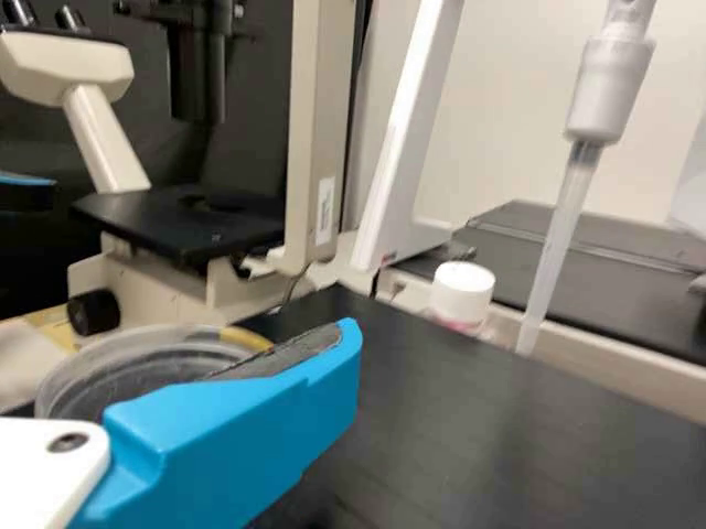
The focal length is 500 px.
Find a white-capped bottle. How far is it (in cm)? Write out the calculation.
Location: (463, 289)
Edge pixels: (431, 286), (489, 302)
Apparent size = √((489 − 431)² + (302 − 286)²) = 60 px
Actual size ≈ 3.9 cm
Distance from the camera = focal length × actual size ÷ apparent size = 500 × 3.9 ÷ 60 = 32.5 cm
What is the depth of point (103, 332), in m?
0.535
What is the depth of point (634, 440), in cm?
22.7
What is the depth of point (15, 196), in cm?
42.9
